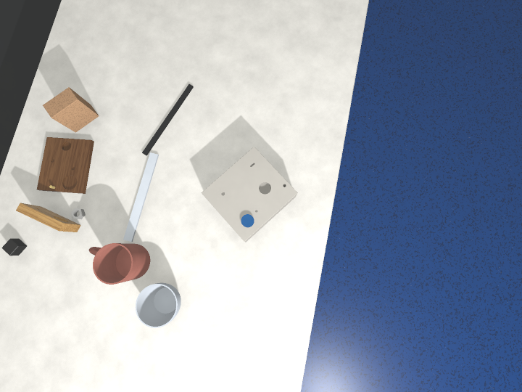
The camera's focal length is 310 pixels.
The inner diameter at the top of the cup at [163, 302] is 8.8 cm.
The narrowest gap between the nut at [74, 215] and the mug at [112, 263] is 10.2 cm.
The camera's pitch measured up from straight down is 9°.
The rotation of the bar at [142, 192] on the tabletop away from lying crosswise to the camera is 76°.
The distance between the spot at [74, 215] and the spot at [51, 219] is 6.0 cm.
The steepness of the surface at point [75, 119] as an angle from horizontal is 90°.
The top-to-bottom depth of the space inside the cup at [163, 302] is 6.7 cm.
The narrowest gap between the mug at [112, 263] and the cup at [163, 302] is 3.7 cm.
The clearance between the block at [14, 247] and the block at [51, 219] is 7.4 cm.
